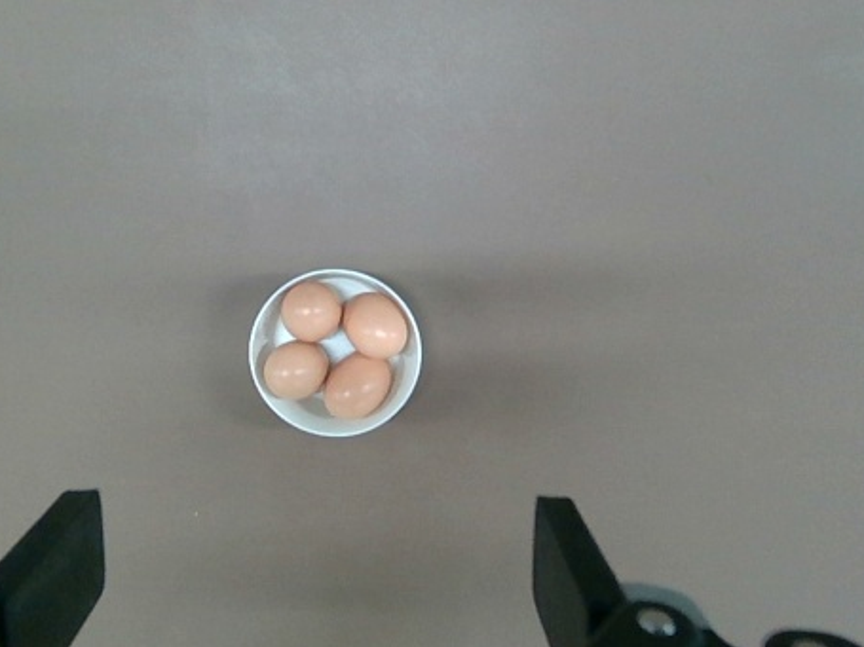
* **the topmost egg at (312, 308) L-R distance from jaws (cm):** 2.7 left
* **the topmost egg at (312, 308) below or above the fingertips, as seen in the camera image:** above
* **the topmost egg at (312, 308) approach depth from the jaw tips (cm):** 33.6
